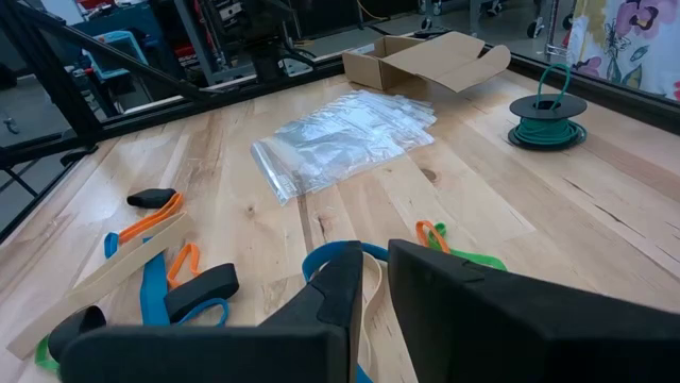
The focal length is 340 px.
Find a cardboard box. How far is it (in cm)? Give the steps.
Position in the image: (395, 59)
Edge pixels: (343, 61), (509, 61)
Size in the image = 509 - 343 = 166 px
Physical size ≈ 26.2 cm
Distance = focal length · physical size / size in the image = 340 · 26.2 / 166 = 53.7 cm
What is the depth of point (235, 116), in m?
0.611
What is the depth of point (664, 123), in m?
0.328
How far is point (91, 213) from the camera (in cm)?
42.7
